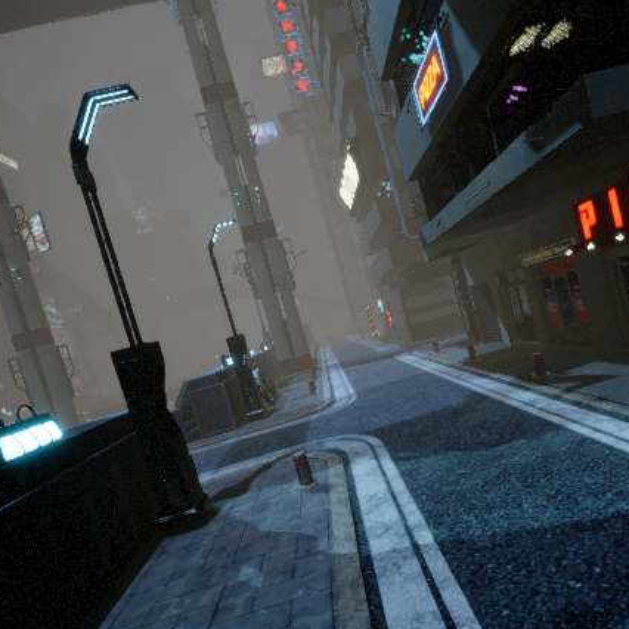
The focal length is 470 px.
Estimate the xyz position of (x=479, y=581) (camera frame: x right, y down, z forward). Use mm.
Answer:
(1474, 2392, 3924)

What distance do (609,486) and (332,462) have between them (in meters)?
5.01

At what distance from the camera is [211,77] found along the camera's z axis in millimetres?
32772

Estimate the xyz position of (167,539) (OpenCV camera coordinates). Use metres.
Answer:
(-2.26, 3.53, 7.42)

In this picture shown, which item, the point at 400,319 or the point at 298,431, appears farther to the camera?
the point at 400,319

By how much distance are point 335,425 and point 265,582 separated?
6986 mm

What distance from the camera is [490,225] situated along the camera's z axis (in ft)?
42.6

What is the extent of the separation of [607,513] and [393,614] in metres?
2.38

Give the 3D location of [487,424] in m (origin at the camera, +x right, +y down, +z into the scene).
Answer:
(3.23, 2.05, 8.35)

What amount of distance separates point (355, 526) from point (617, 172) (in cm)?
866

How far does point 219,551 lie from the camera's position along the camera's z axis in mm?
6353

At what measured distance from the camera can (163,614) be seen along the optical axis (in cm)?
512

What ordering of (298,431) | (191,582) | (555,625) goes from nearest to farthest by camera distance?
(555,625)
(191,582)
(298,431)

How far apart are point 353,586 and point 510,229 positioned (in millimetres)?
13000

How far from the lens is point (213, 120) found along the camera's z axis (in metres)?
32.1

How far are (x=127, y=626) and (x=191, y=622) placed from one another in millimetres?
843

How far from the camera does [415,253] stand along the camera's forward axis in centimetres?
3080

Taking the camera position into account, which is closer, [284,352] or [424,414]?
[424,414]

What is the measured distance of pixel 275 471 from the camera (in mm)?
9433

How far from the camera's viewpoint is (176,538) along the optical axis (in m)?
7.36

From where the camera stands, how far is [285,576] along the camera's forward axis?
16.8 ft

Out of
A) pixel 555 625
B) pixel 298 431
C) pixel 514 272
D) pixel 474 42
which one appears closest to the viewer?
pixel 555 625

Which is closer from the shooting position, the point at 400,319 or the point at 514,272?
the point at 514,272
